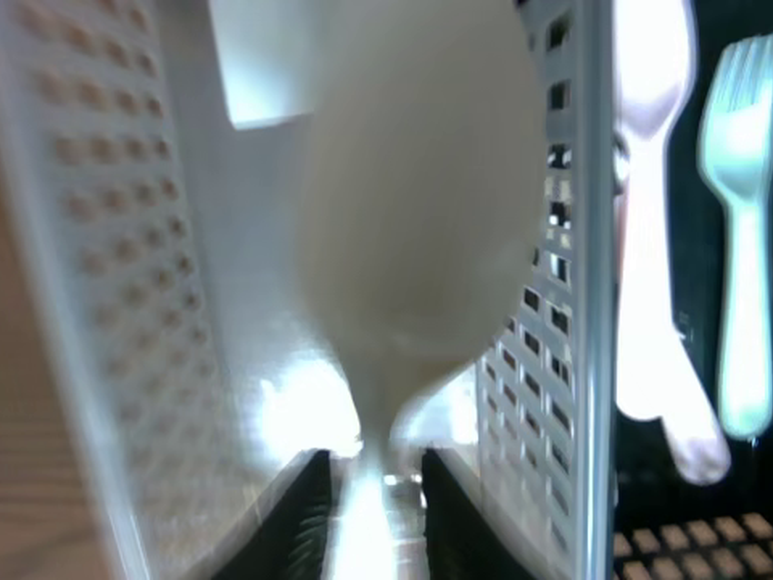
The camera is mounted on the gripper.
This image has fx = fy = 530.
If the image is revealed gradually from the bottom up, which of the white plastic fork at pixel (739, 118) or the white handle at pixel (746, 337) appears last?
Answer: the white plastic fork
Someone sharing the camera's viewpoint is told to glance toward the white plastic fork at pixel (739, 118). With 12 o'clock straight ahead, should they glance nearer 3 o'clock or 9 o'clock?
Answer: 3 o'clock
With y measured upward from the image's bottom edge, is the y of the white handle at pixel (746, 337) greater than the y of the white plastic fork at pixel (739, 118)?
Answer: no
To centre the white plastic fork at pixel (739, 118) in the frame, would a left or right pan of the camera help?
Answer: right
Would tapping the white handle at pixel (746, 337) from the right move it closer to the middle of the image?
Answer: yes
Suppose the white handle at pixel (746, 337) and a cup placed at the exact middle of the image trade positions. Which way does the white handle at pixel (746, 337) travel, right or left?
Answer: left
